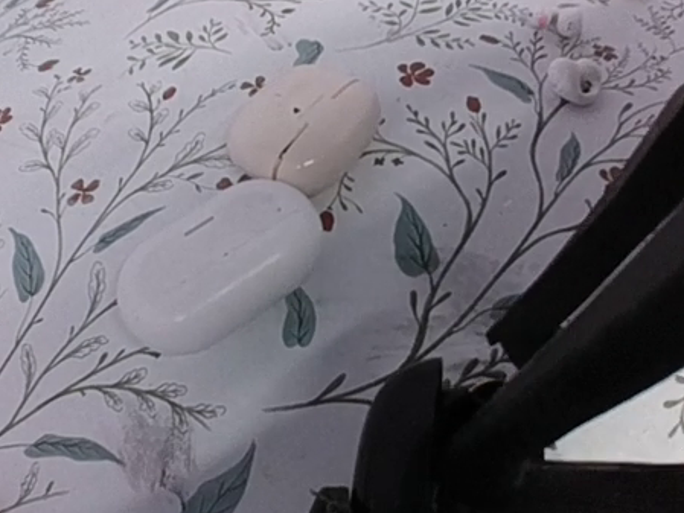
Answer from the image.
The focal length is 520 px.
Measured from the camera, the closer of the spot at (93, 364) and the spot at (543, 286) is the spot at (543, 286).
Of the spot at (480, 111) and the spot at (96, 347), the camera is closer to the spot at (96, 347).
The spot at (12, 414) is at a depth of 6 inches.
